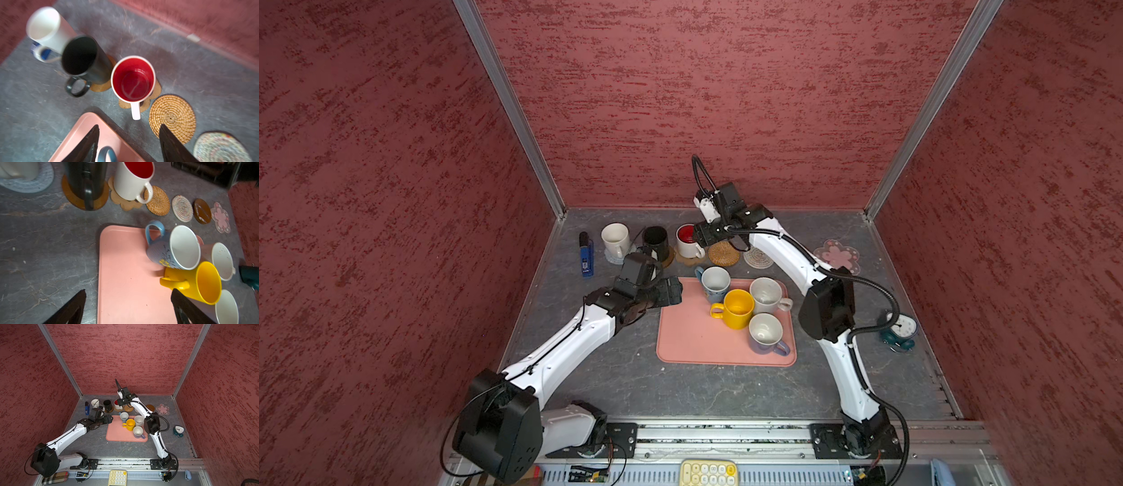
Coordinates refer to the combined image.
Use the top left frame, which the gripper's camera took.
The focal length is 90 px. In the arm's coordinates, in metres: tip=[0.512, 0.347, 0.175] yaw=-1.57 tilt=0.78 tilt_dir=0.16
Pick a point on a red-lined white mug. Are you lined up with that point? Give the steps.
Red-lined white mug: pixel (133, 78)
Spot straight below the gripper: (133, 120)
Offset right in the picture: about -0.002 m
Offset up in the picture: about 0.094 m
Picture right, in the arm's axes = (cos(yaw), sin(yaw)) = (cos(-1.57), sin(-1.57)) = (0.001, -1.000)
Picture up, in the arm's axes = (-sin(yaw), cos(yaw)) = (1.000, 0.001)
Move = offset right * picture right + offset up * picture up = -0.002 * (0.001, -1.000) + 0.094 * (1.000, 0.001) = (0.094, 0.002) m
Target = tip + move = (0.512, 0.347) + (0.094, 0.002) = (0.606, 0.349) m
Length of the move = sqrt(0.094^2 + 0.002^2) = 0.094 m
Lined up (within 0.02 m)? 0.094 >= 0.02, so no
